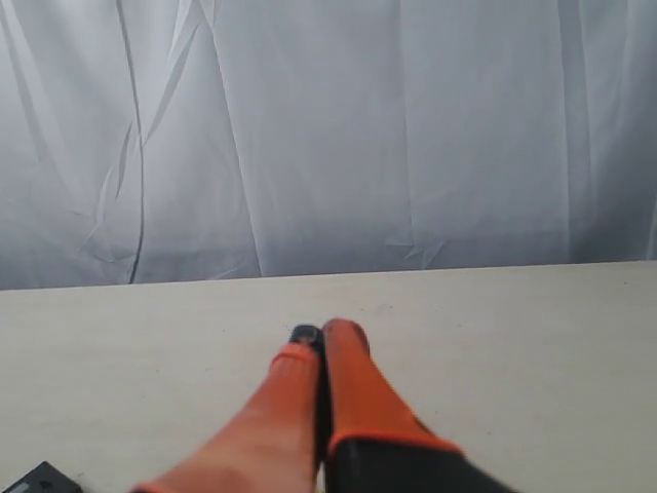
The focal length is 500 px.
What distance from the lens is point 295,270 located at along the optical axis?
0.823 meters

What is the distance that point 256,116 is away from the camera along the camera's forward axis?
0.723 metres

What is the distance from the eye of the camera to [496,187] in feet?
2.380

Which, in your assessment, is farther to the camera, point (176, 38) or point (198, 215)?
point (198, 215)

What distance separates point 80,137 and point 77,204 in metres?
0.117

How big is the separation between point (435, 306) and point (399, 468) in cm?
58.1

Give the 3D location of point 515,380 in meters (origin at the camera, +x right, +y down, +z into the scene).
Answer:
(0.183, 0.151, 0.495)

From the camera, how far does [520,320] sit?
0.582m

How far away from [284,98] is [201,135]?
5.43 inches

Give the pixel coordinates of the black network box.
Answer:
(40, 479)

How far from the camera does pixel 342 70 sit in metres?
0.684

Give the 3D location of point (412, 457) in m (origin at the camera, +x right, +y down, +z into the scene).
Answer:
(0.011, 0.031, 0.067)

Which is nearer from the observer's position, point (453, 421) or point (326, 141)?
point (453, 421)

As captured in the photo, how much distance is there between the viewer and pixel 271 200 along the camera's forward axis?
0.776 meters

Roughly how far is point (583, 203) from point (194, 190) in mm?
571

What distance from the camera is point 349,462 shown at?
0.066 m

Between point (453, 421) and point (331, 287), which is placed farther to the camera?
point (331, 287)

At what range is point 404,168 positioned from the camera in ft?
2.396
